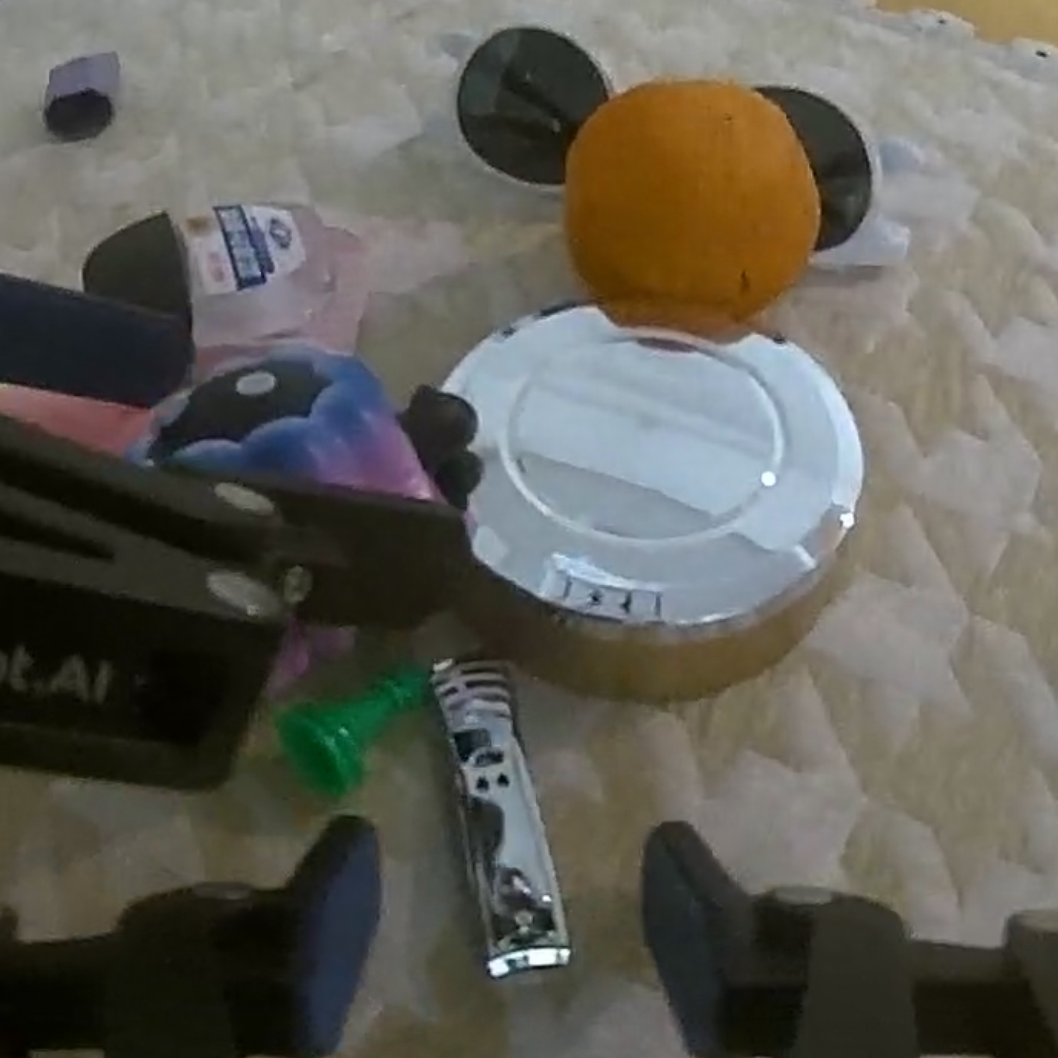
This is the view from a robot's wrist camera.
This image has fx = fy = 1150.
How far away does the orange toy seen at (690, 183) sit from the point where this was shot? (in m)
0.204 meters

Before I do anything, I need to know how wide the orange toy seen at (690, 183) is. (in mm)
51 millimeters

